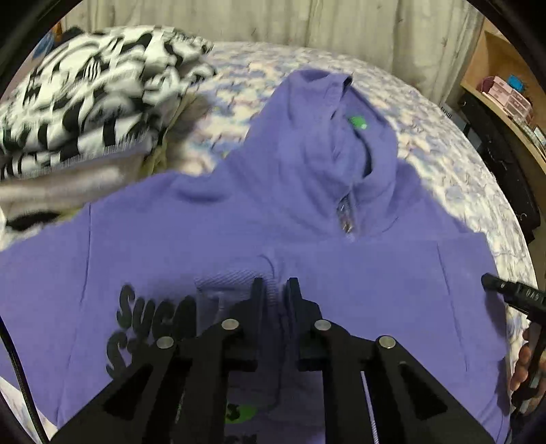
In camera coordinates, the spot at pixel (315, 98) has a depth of 23.6 centimetres.
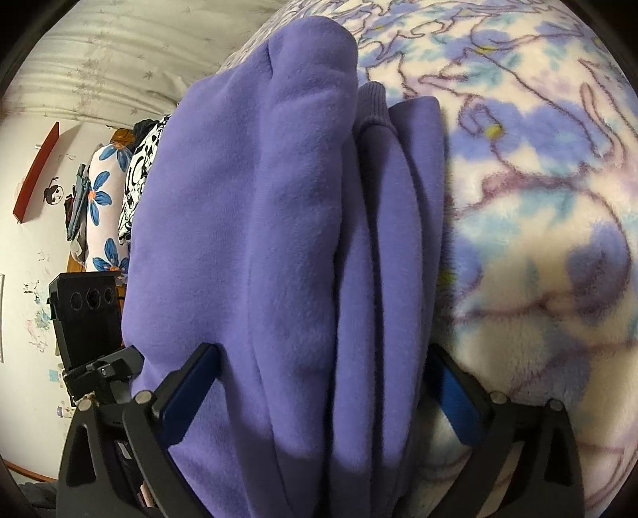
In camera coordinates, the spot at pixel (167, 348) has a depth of 11.4 centimetres.
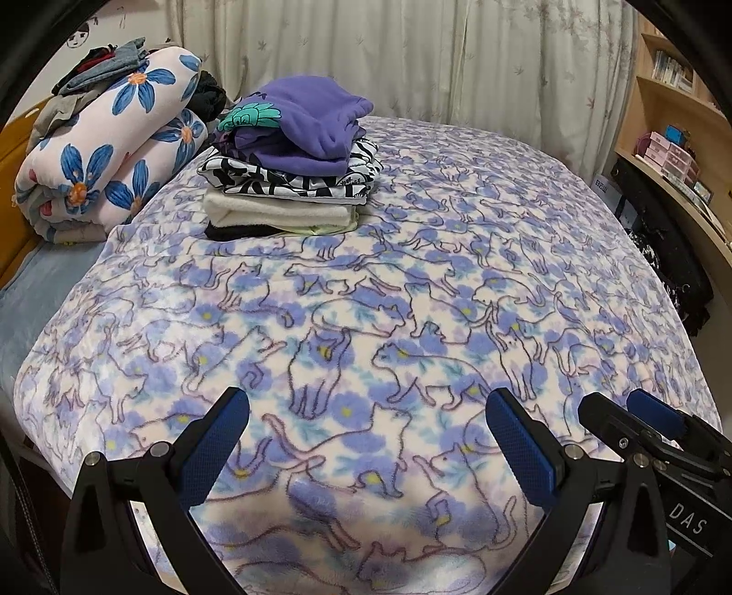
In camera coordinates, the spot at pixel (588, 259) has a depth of 52.7 centimetres.
